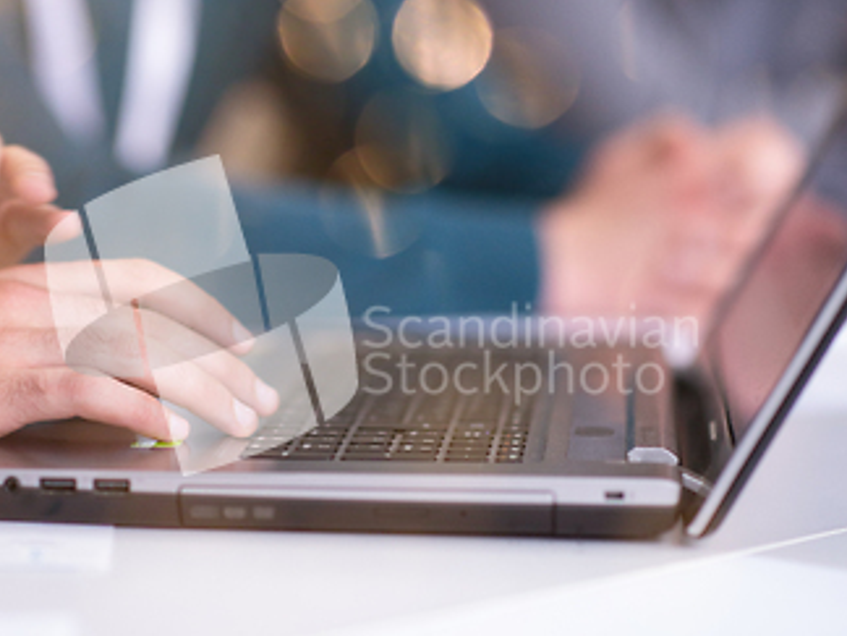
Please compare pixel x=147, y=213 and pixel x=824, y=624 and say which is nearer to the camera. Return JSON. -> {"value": "pixel x=824, y=624"}
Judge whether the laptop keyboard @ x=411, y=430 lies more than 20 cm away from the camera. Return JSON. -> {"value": true}
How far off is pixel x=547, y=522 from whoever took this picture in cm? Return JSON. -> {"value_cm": 39.0}
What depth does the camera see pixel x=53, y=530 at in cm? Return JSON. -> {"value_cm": 40.2}
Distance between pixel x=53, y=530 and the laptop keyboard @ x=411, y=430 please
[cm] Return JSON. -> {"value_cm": 13.3}
